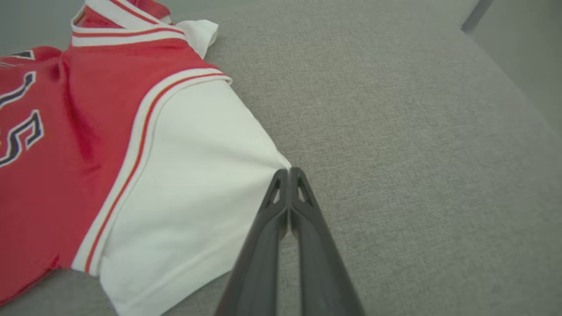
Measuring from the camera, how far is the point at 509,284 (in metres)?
0.134

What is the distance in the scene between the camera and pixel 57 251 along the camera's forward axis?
0.132 m

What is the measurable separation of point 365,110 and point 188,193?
160 millimetres

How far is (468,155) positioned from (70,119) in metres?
0.320

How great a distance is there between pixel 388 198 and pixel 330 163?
0.049 metres

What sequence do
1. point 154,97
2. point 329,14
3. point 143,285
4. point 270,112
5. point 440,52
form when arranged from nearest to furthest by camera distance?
point 143,285, point 154,97, point 270,112, point 440,52, point 329,14

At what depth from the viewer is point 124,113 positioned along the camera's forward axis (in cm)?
15.6

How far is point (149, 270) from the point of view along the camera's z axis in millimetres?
129

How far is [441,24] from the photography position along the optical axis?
0.270 m

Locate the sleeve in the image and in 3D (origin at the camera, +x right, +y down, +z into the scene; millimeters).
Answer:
(193, 184), at (-56, 18, 139)

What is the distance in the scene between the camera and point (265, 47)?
235 millimetres

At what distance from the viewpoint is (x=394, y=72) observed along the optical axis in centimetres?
21.9

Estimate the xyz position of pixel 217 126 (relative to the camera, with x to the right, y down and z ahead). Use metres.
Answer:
(-0.043, -0.020, 0.147)

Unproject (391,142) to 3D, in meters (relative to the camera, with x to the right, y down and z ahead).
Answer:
(0.093, -0.011, 0.179)

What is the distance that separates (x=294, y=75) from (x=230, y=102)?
8.6cm

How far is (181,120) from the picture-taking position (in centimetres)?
14.9

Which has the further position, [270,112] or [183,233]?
[270,112]

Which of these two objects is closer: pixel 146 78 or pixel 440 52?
pixel 146 78
